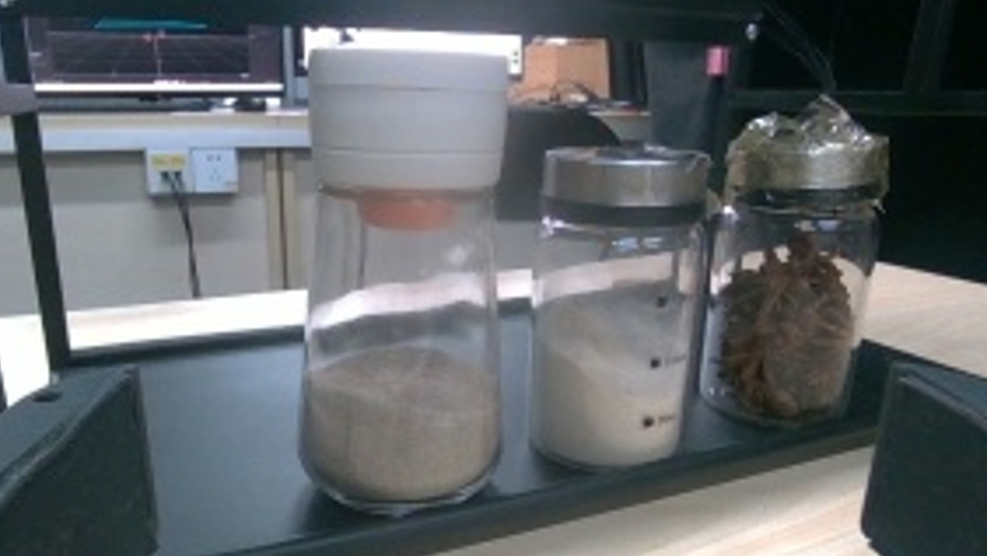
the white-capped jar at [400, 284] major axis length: 0.138 meters
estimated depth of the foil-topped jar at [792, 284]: 0.324 meters
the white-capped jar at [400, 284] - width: 0.057 meters
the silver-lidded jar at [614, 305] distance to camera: 0.263 meters
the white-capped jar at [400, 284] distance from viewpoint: 0.223 meters
